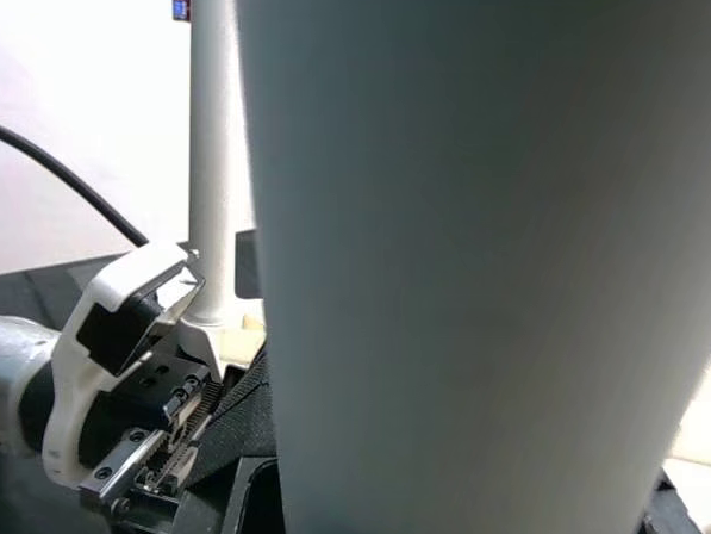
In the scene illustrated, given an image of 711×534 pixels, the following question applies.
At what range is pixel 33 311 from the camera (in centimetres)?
43.8

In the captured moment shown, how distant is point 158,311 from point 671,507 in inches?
5.95

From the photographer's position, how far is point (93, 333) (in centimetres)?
16.8

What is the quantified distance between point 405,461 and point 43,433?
0.20m

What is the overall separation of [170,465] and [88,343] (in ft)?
0.19

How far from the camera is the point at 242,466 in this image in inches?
2.55

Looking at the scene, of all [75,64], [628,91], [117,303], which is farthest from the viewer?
[75,64]

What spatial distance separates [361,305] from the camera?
49 millimetres

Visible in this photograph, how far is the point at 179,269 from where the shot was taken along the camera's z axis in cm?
18.3

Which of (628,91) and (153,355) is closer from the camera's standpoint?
(628,91)

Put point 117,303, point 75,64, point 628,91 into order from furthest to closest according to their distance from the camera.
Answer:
1. point 75,64
2. point 117,303
3. point 628,91

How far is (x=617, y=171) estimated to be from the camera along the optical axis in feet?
0.13

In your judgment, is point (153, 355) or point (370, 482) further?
point (153, 355)

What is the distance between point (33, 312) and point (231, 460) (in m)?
0.46

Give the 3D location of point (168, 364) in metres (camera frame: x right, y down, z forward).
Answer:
(-0.079, 0.041, 0.205)

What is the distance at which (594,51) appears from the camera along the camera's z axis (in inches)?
1.47

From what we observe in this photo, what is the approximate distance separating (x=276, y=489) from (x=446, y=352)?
3.4 cm

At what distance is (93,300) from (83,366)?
28 millimetres

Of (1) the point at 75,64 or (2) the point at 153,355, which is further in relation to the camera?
(1) the point at 75,64

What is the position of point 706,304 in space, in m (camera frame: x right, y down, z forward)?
(0.035, 0.004, 0.048)

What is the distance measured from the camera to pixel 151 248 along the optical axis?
0.18 metres

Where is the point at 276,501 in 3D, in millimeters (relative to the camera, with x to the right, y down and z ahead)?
(-11, 32, 65)

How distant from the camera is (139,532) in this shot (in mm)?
176
